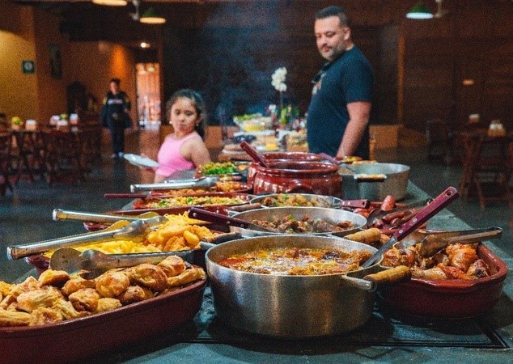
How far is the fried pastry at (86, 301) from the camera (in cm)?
103.1
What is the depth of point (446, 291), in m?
1.18
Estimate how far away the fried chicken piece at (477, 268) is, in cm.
124.9
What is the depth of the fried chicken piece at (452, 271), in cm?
122.9
